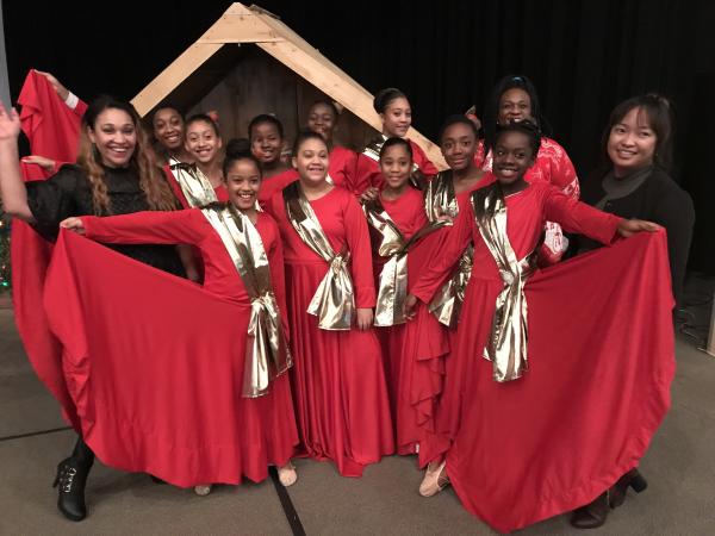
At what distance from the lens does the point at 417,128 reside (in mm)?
6738

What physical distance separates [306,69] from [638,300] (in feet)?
5.98

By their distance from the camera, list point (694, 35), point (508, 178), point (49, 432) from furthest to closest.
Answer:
1. point (694, 35)
2. point (49, 432)
3. point (508, 178)

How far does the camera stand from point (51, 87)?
2.22 m

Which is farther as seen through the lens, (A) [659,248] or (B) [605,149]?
(B) [605,149]

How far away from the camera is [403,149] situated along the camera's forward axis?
87.2 inches

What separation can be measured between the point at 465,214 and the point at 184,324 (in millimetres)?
1142

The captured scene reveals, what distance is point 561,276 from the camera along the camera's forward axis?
1.83 meters

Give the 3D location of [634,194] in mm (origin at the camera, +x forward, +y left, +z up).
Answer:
(1882, -965, 255)

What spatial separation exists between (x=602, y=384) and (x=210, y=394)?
4.61ft

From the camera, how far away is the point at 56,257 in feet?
6.05

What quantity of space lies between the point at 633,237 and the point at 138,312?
66.9 inches

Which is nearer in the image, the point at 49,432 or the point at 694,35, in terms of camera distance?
the point at 49,432

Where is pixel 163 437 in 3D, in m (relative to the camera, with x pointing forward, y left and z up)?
(2.07, 0.74, -0.65)

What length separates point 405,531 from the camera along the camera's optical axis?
196 cm

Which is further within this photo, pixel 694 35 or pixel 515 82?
pixel 694 35

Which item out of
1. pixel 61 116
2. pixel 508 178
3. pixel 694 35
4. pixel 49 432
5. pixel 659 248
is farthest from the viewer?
pixel 694 35

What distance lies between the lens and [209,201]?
238 cm

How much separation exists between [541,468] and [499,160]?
1073mm

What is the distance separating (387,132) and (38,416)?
2336 mm

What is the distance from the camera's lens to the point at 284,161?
274 cm

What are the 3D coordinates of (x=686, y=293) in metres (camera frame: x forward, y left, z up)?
(4.56, -2.78, -0.22)

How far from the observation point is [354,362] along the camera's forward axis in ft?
7.51
